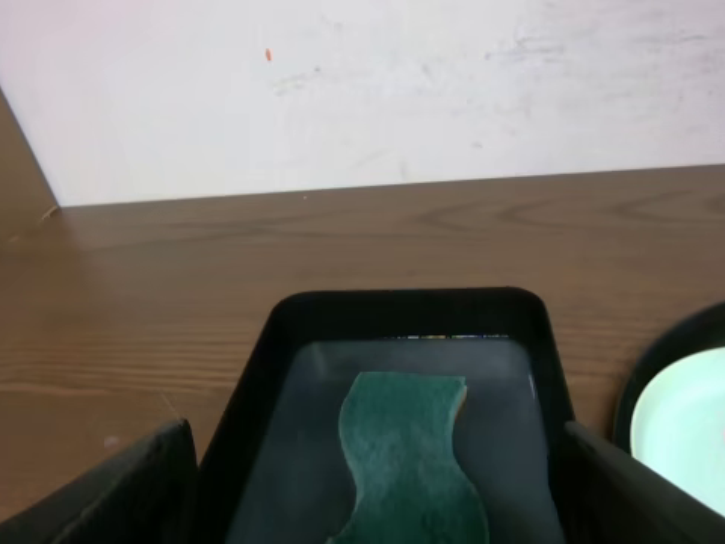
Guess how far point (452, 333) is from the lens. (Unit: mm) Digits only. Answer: 358
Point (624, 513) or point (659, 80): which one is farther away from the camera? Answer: point (659, 80)
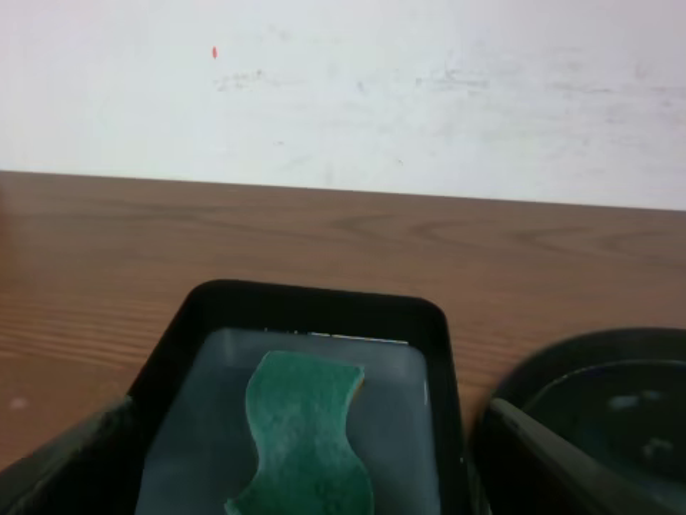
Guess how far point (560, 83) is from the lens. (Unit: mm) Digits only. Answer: 533
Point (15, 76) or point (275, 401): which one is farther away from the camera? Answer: point (15, 76)
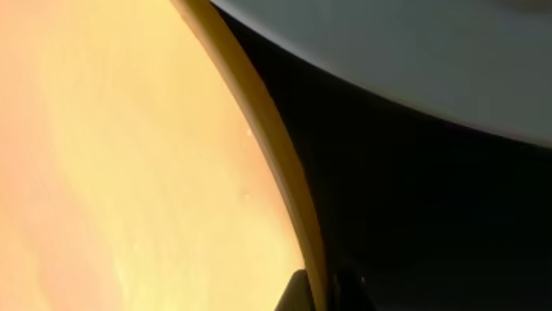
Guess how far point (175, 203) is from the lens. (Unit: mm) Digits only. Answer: 110
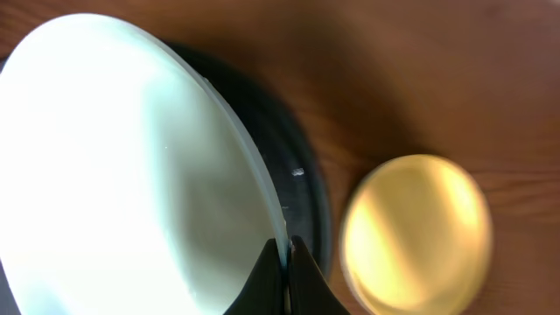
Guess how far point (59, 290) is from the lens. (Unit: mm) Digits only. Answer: 141
